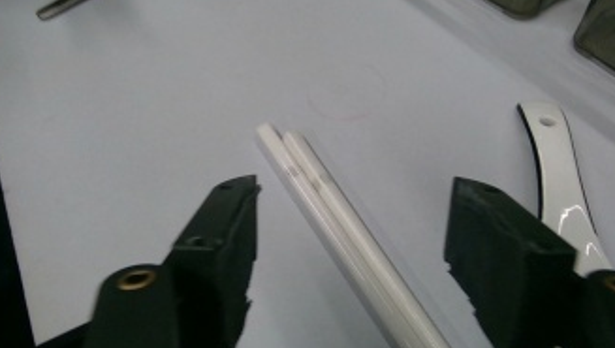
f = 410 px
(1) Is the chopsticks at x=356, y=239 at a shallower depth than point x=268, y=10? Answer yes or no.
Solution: Yes
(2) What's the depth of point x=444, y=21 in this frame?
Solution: Roughly 22.0 centimetres.
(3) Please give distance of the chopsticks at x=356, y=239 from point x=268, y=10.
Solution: ~16.0 centimetres
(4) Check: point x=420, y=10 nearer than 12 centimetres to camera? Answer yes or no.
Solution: No
